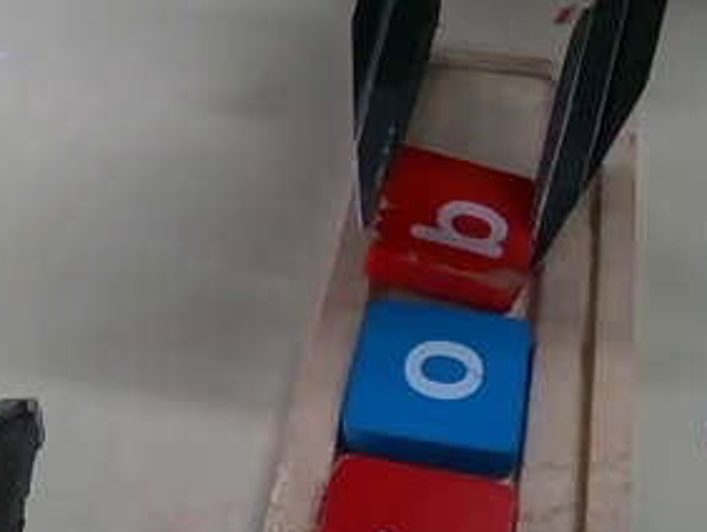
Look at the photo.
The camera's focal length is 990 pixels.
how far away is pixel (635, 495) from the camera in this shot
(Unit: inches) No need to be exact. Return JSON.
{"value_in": 7}
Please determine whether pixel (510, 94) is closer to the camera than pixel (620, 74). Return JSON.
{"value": false}
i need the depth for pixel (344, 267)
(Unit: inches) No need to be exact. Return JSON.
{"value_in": 8}
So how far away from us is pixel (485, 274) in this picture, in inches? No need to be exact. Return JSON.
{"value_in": 8}
